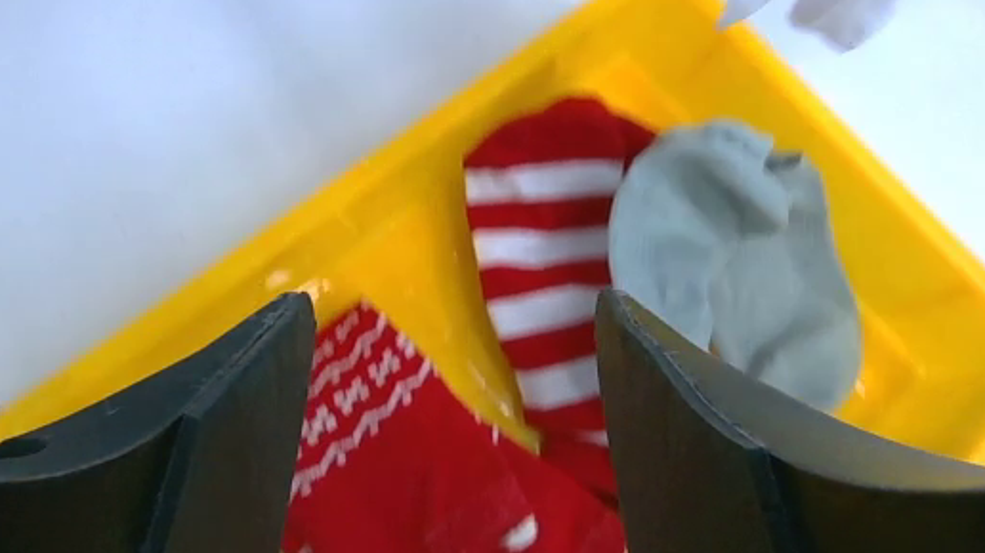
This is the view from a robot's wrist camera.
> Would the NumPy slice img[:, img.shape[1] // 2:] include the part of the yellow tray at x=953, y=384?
yes
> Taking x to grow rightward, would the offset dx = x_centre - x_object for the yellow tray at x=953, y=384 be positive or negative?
negative
